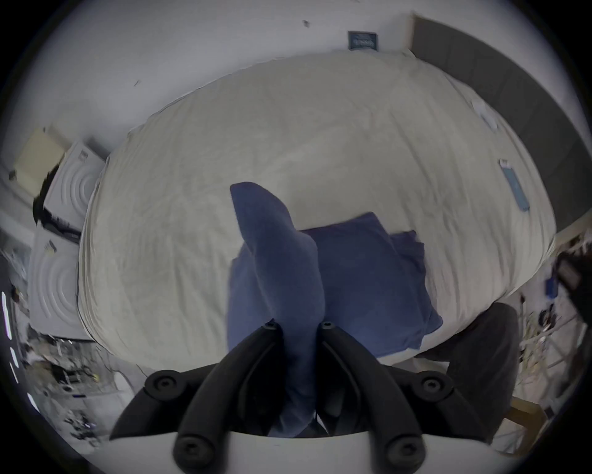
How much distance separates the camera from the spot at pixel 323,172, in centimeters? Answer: 25 cm
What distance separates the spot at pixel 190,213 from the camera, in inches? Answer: 11 in
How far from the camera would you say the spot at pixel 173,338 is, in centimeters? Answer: 22 cm
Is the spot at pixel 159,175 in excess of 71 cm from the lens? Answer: no
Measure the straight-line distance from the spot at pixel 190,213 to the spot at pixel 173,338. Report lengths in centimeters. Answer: 22 cm
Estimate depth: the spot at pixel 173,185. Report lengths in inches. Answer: 12 in
